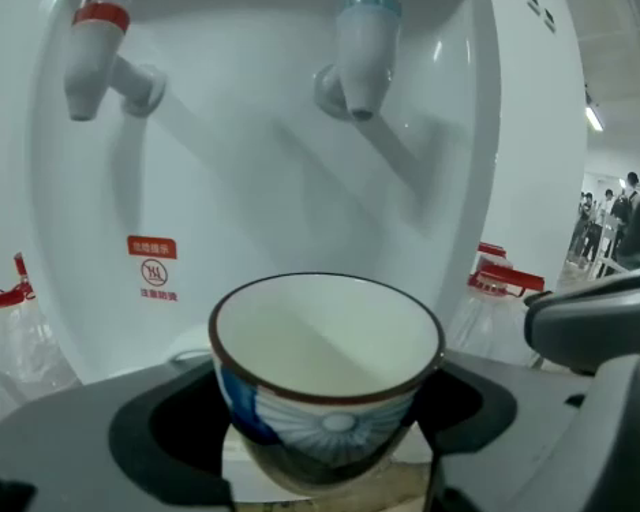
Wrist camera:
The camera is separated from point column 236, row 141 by 3in.
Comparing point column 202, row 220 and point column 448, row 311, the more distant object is point column 448, row 311.
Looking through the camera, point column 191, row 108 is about 3in away.
